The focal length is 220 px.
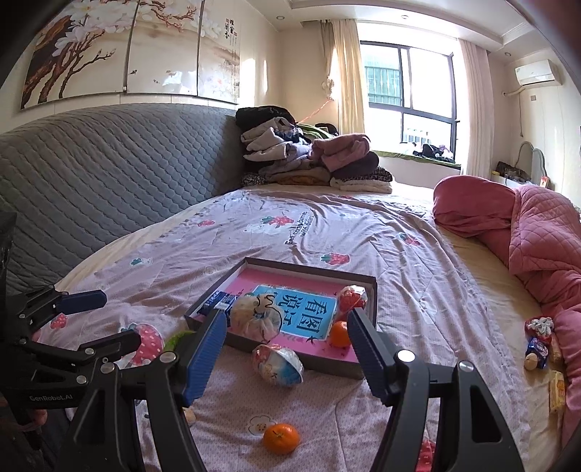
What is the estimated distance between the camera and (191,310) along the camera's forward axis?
0.35 metres

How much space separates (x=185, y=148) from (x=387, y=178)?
1.19 m

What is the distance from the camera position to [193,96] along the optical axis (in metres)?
1.16

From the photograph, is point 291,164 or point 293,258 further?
point 291,164

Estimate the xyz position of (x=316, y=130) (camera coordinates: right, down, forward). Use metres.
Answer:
(0.251, -1.123, 1.795)

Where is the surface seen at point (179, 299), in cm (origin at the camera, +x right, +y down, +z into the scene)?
(-22.7, 9.4, 41.7)

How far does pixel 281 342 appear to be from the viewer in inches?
12.78

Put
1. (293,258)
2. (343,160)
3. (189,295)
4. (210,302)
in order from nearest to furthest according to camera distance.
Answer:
(210,302)
(189,295)
(293,258)
(343,160)

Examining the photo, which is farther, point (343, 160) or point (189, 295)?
point (343, 160)

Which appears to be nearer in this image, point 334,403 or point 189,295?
point 334,403

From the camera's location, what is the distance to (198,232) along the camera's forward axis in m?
0.71

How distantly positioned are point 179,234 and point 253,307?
1.679 ft

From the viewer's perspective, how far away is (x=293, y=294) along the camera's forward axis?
0.44 m

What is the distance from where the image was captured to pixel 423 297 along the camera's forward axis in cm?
40.0

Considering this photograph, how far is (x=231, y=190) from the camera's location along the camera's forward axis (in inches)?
53.61

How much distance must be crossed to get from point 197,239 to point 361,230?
1.722 ft

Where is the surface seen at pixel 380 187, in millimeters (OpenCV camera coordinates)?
(544, -396, 1207)

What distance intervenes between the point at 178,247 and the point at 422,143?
11.047ft

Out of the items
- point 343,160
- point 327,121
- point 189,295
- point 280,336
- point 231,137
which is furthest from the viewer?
point 327,121

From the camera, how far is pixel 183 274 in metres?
0.47

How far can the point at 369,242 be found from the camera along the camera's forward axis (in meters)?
0.63

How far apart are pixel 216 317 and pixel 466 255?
73.9cm

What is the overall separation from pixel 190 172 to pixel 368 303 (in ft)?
3.48
